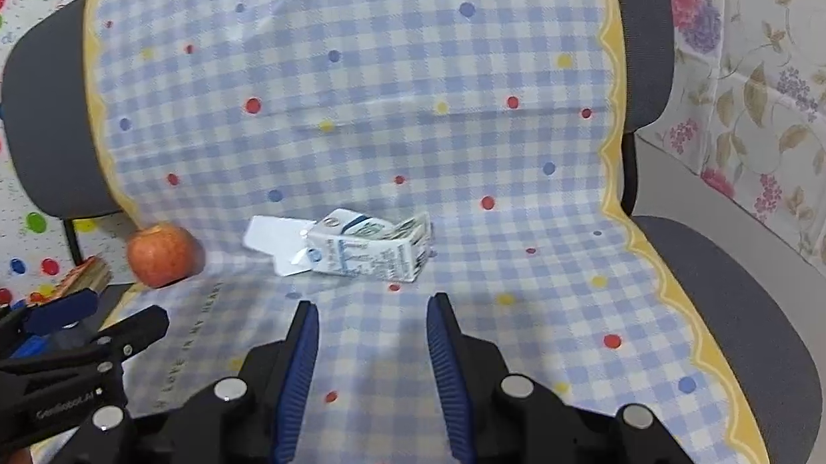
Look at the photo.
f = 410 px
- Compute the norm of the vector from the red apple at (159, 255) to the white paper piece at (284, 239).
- about 6 inches
